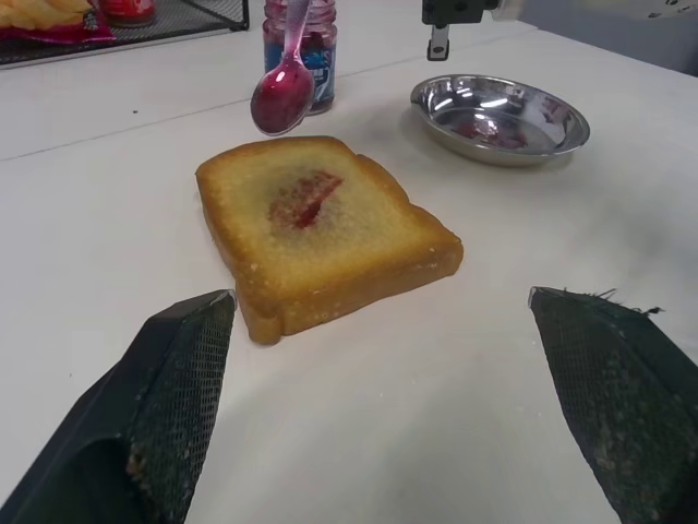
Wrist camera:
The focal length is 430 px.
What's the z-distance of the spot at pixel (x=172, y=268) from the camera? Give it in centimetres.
I'd say 21.9 centimetres.
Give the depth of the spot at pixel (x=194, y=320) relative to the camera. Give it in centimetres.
That's 7.8 centimetres.
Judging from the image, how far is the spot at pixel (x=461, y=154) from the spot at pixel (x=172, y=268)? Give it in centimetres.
I'd say 22.5 centimetres.
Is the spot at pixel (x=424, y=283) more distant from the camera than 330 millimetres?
no
